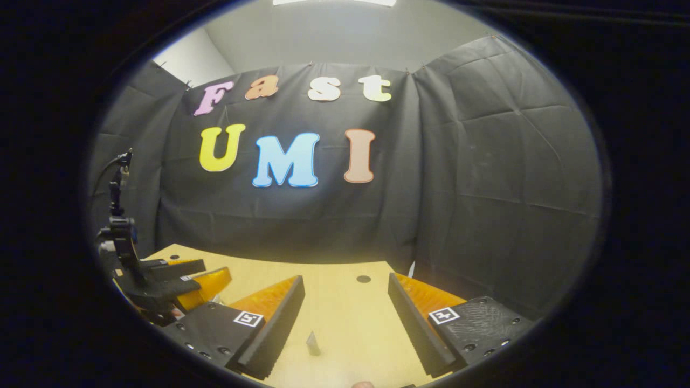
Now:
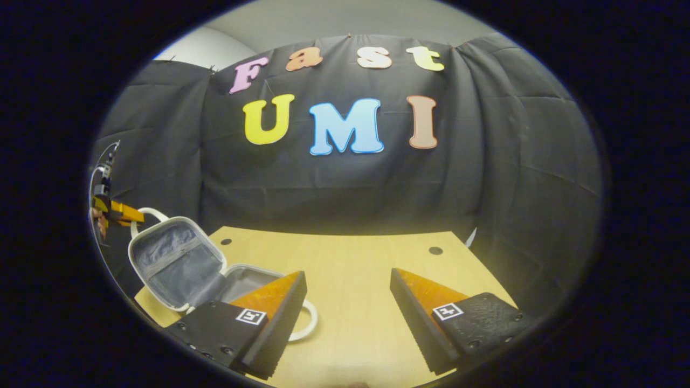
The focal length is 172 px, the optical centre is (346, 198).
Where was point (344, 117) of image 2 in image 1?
[285, 151]
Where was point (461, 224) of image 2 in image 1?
[398, 254]
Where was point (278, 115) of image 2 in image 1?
[229, 144]
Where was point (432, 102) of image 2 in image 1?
[371, 135]
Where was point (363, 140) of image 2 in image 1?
[299, 174]
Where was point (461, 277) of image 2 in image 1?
[388, 306]
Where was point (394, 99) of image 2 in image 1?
[334, 134]
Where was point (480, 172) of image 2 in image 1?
[418, 202]
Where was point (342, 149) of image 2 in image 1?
[280, 182]
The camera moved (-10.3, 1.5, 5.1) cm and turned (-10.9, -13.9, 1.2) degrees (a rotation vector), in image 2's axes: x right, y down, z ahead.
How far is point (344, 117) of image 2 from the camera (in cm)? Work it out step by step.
In image 1: (285, 151)
Lens distortion: too large to triangulate
Depth ≈ 69.5 cm
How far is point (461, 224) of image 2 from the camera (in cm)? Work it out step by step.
In image 1: (398, 254)
Lens distortion: too large to triangulate
Depth ≈ 72.8 cm
